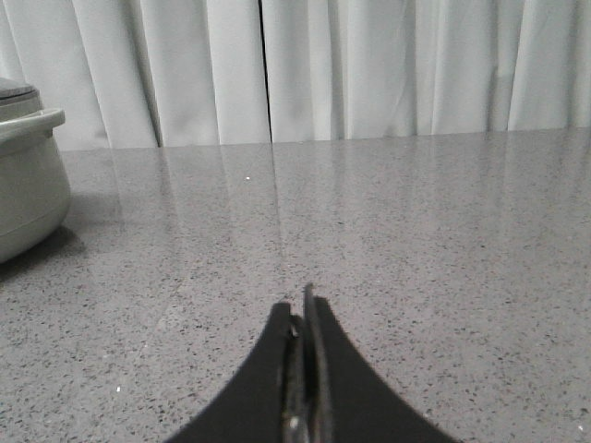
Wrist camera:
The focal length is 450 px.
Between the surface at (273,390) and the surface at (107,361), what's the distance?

About 22.9 centimetres

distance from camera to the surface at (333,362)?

About 8.3 centimetres

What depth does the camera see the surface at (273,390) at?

About 7.5 centimetres

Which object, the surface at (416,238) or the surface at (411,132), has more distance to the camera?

The surface at (411,132)

